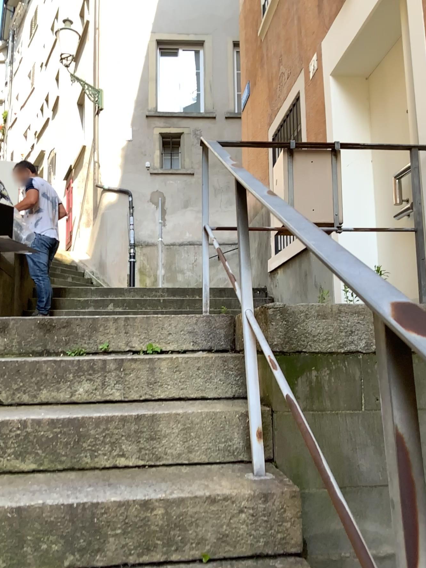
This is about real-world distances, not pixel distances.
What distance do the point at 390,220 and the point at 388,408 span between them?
3295mm

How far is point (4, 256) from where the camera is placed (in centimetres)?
412

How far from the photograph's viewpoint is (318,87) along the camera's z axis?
4.26 meters

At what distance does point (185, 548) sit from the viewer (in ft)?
4.29

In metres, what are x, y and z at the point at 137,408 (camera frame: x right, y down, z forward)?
(-0.25, 0.42, 1.72)

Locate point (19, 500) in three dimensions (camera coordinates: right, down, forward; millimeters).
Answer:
(-495, 553, 1305)

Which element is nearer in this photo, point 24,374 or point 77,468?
point 77,468

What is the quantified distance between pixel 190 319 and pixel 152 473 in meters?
0.98

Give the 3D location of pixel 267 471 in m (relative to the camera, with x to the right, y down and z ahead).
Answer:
(0.16, 0.56, 1.53)

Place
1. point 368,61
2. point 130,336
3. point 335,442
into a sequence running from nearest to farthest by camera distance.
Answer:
point 335,442, point 130,336, point 368,61

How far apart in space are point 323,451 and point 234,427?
1.05 ft

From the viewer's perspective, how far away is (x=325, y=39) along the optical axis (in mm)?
4148

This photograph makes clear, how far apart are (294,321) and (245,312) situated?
11.2 inches

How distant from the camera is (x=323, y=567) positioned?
1.66 meters

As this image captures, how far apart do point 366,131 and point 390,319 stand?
153 inches

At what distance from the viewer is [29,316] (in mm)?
2315

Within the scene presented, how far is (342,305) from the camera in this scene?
1.78m

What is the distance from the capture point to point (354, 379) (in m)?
1.71

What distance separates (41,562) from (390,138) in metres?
3.46

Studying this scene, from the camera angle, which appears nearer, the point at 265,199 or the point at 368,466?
the point at 265,199

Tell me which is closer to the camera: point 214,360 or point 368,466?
point 368,466

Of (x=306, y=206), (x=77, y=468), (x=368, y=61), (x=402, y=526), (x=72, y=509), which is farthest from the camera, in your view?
(x=368, y=61)

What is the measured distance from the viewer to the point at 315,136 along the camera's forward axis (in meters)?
4.30
